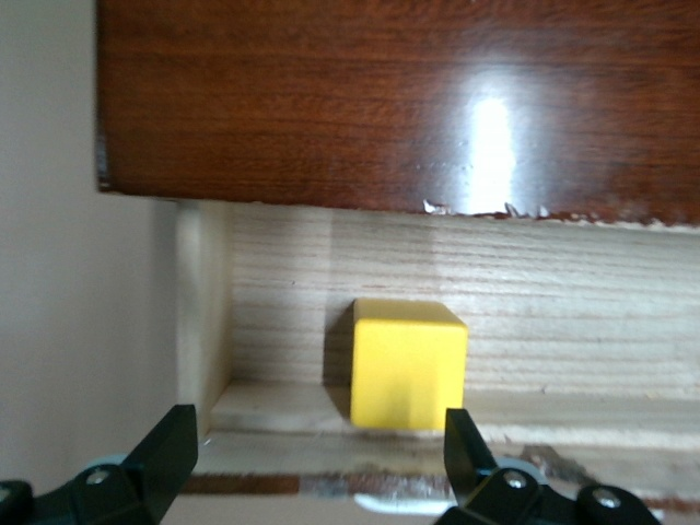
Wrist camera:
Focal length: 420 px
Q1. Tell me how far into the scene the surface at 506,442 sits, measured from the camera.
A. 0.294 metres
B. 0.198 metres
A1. B

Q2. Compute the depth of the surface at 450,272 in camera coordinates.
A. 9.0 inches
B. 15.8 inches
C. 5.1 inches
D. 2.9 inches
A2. A

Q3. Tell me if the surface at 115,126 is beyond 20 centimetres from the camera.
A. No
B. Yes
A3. A

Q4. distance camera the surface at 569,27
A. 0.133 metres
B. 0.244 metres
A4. A

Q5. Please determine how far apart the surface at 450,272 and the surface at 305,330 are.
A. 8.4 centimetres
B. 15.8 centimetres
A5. A

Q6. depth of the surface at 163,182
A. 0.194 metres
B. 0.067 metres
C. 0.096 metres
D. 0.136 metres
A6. D

